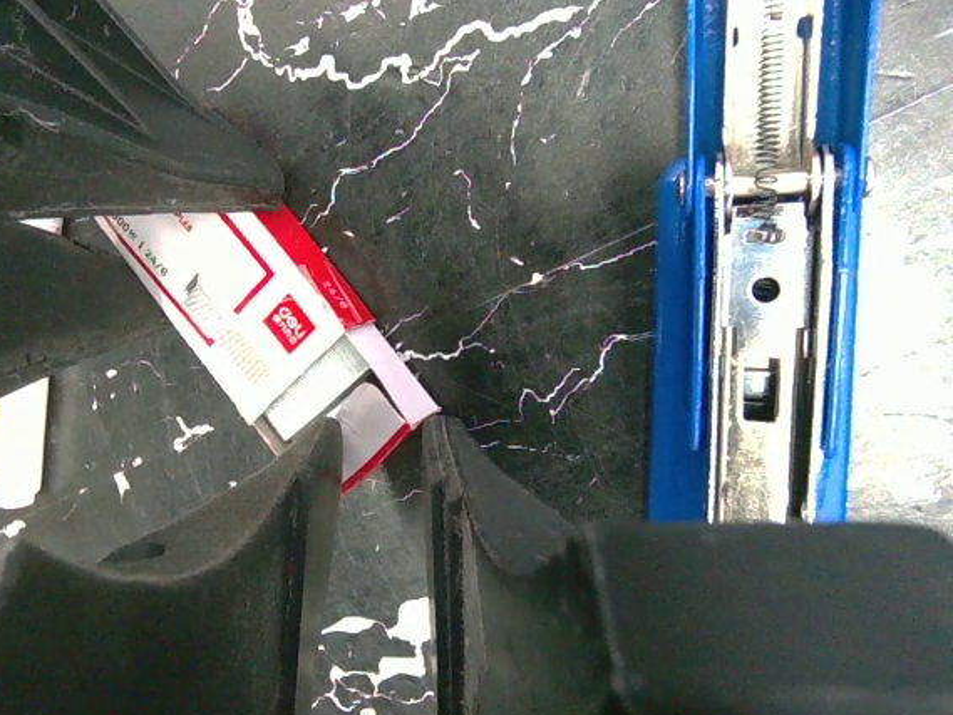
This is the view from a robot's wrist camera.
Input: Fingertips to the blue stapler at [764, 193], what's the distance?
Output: about 0.089 m
